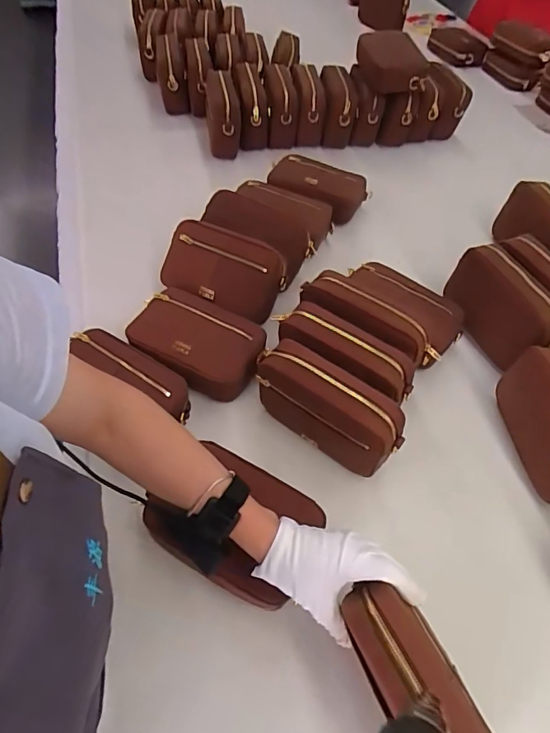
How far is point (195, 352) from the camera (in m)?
0.67
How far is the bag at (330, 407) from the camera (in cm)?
60.5
